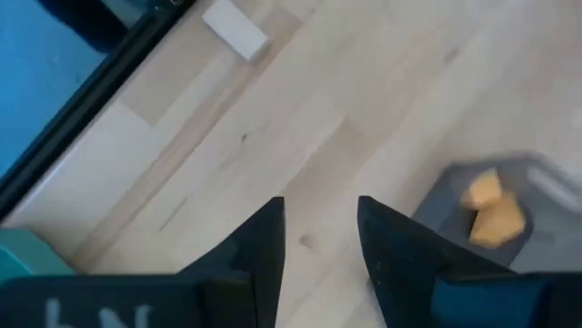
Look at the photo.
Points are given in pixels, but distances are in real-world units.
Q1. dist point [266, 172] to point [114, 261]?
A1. 17.3cm

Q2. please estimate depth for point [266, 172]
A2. 29.8cm

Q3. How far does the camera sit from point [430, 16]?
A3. 30.6cm

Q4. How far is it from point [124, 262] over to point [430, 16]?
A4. 40.0cm

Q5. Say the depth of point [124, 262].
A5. 28.8cm

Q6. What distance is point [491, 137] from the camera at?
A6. 31.5cm

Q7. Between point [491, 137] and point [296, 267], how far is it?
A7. 25.1cm

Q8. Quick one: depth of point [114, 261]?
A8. 28.7cm

